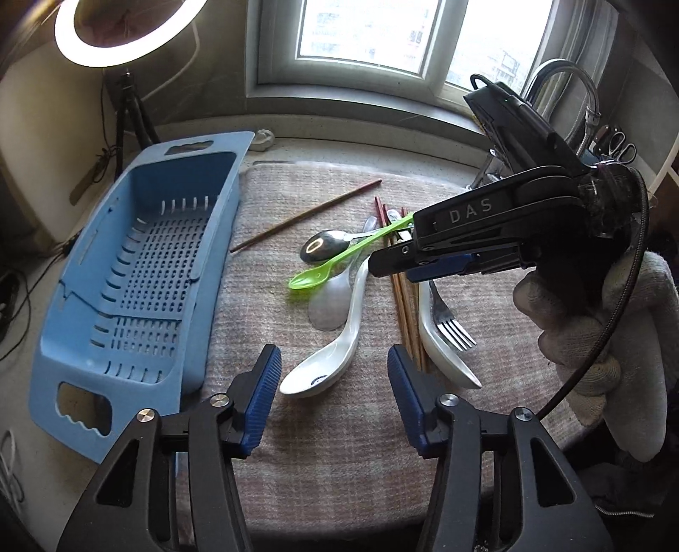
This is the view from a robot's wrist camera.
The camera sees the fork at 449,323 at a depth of 23.3 cm.
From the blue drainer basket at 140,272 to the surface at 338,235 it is 23.3 cm.
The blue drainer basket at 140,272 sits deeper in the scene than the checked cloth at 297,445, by 8.4 cm.
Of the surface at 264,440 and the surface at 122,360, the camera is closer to the surface at 264,440.
